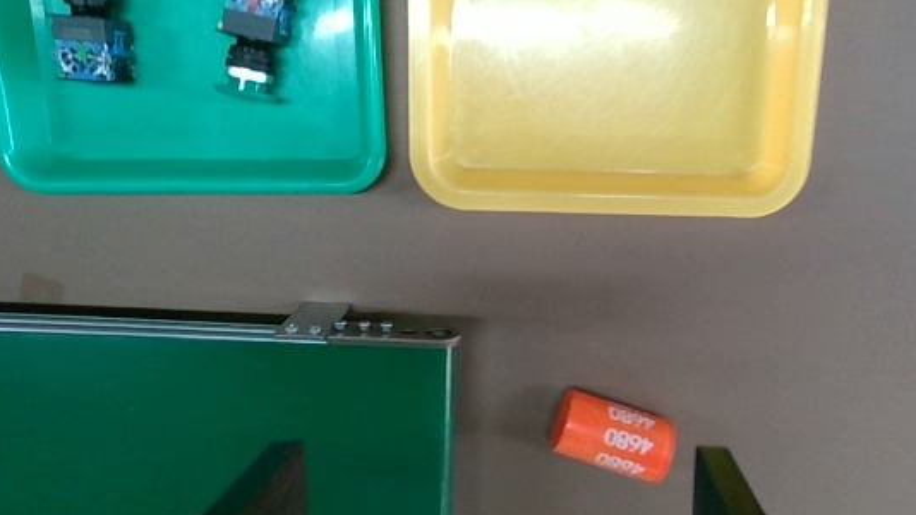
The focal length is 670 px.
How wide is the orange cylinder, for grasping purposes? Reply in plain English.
Side to side, the width of the orange cylinder is about 4.5 cm.
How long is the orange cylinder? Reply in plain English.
The actual length of the orange cylinder is close to 8.7 cm.
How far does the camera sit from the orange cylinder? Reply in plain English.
The photo places the orange cylinder at a depth of 46.8 cm.
